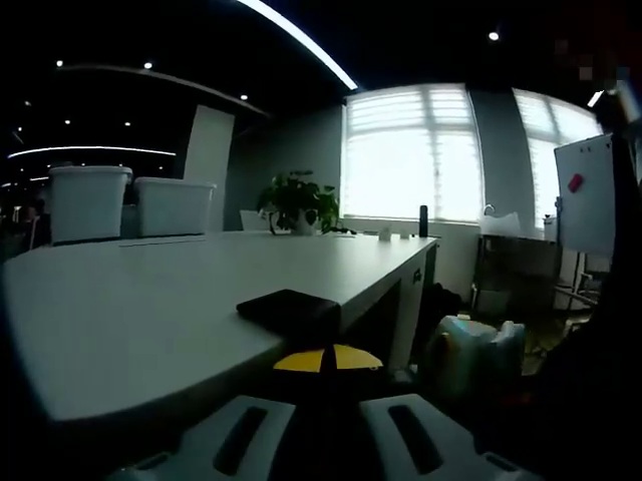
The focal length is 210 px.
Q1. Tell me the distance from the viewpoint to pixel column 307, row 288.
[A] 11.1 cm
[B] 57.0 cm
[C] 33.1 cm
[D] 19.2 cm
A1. [D] 19.2 cm

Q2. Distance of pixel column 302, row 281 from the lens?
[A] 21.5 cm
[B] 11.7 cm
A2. [A] 21.5 cm

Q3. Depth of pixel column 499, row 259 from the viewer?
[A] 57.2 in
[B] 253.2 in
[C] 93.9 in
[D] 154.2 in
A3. [A] 57.2 in

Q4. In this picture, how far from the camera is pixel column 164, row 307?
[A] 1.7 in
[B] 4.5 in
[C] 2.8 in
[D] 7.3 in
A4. [B] 4.5 in

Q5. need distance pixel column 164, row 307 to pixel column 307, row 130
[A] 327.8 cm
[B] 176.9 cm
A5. [A] 327.8 cm

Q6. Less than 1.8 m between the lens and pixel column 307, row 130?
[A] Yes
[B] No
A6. [B] No

